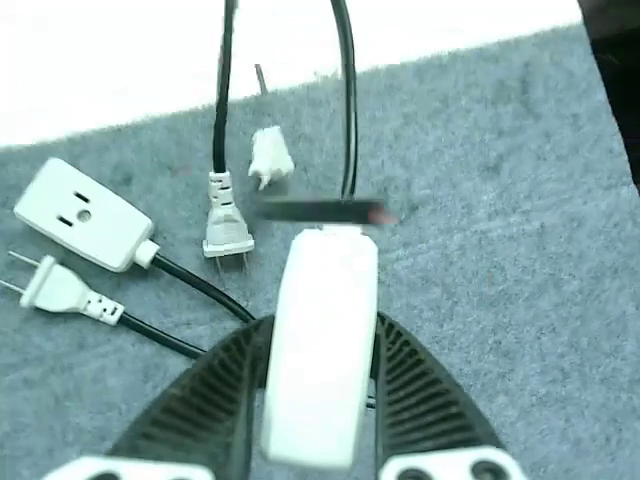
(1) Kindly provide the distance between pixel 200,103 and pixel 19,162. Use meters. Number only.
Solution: 0.088
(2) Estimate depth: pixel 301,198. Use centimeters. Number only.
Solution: 24.1
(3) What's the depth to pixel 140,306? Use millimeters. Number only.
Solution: 220
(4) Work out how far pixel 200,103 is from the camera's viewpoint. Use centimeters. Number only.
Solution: 23.0
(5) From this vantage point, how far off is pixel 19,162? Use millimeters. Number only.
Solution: 209
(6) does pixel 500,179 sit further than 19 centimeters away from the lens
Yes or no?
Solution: Yes.
